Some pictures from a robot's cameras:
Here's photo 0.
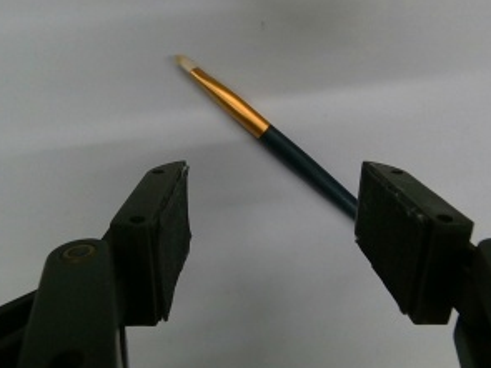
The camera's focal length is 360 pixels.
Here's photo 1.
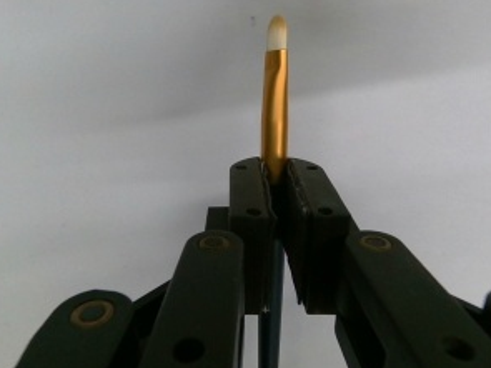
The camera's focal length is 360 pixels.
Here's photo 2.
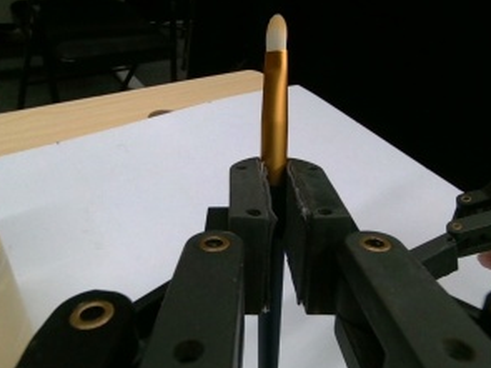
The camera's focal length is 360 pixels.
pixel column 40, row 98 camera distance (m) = 1.479
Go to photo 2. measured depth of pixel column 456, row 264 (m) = 0.191
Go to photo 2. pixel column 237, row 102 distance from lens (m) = 0.521
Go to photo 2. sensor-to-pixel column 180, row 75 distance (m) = 1.845
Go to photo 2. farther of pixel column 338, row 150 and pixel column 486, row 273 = pixel column 338, row 150
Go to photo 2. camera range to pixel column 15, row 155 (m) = 0.348
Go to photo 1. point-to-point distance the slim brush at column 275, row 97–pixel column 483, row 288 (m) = 0.129
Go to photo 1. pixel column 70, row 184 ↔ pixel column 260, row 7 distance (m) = 0.093
